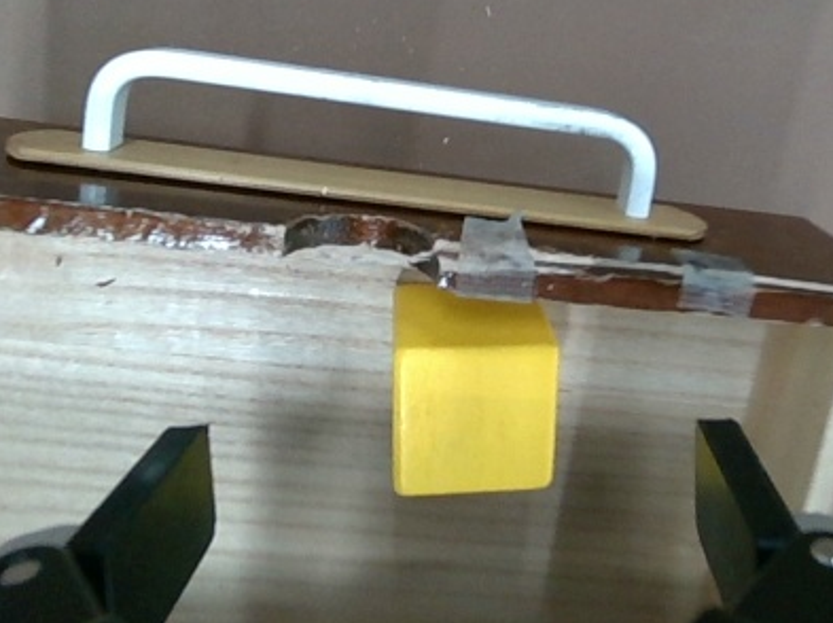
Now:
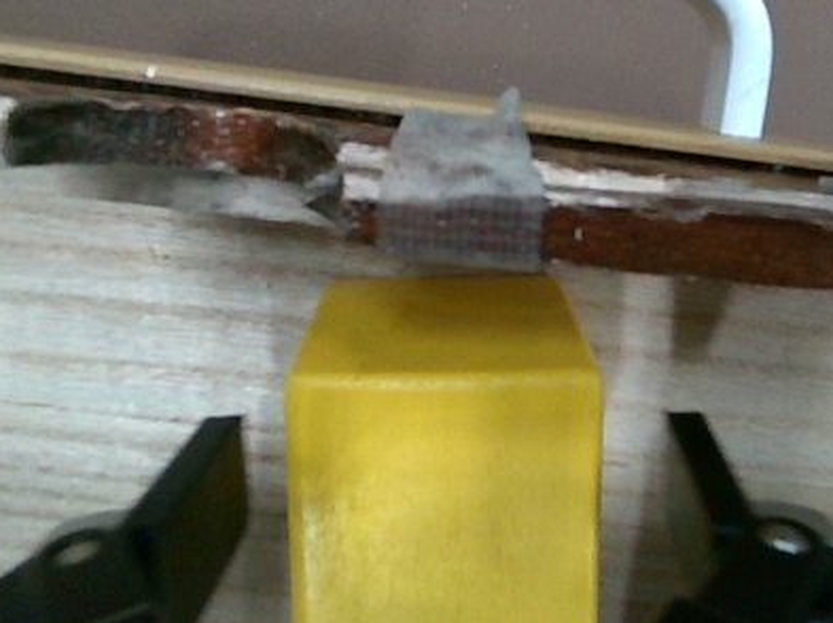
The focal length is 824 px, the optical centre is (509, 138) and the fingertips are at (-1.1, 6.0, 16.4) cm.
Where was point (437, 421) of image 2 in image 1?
[472, 371]
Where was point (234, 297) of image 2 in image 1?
[337, 294]
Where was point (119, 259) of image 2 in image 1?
[268, 272]
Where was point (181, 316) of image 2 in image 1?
[305, 306]
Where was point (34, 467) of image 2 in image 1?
[213, 395]
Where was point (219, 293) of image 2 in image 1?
[328, 292]
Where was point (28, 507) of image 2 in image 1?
[210, 418]
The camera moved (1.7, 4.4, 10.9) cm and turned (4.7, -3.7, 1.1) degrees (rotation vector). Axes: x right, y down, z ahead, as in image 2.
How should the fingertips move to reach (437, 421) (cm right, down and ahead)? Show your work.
In image 1: (472, 371)
Lens distortion: small
With the camera's turn undone = (472, 371) rotated by (-4.7, 3.7, -1.1) degrees = (530, 446)
Parallax in x = 530 - 437 = 93 px
Pixels from centre = 530 - 509 = 21 px
Depth = (focal length × move right - pixels from centre × move ahead) / parallax = (824 × 1.7 - 21 × 10.9) / 93 = (1400.8 - 228.9) / 93 = 1171.9 / 93 = 12.6 cm
Right of the camera = (x - centre x) × depth / focal length = (437 - 509) × 12.6 / 824 = -1.1 cm
Down from the camera = (y - centre y) × depth / focal length = (421 - 138) × 12.6 / 824 = 4.3 cm
Offset = (right, down, depth) - fingertips = (-1.1, 4.3, 12.6) - (-1.1, 6.0, 16.4) = (0.0, -1.7, -3.8) cm
Would the fingertips close on that exact spot? no
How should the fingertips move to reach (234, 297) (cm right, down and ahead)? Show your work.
In image 1: (337, 294)
Lens distortion: small
With the camera's turn undone = (337, 294) rotated by (-4.7, 3.7, -1.1) degrees = (393, 366)
Parallax in x = 393 - 234 = 159 px
Pixels from centre = 393 - 509 = -116 px
Depth = (focal length × move right - pixels from centre × move ahead) / parallax = (824 × 1.7 - (-116) × 10.9) / 159 = (1400.8 - (-1264.4)) / 159 = 2665.2 / 159 = 16.8 cm
Right of the camera = (x - centre x) × depth / focal length = (234 - 509) × 16.8 / 824 = -5.6 cm
Down from the camera = (y - centre y) × depth / focal length = (297 - 138) × 16.8 / 824 = 3.2 cm
Offset = (right, down, depth) - fingertips = (-5.6, 3.2, 16.8) - (-1.1, 6.0, 16.4) = (-4.5, -2.8, 0.4) cm
Would the fingertips close on that exact spot? no
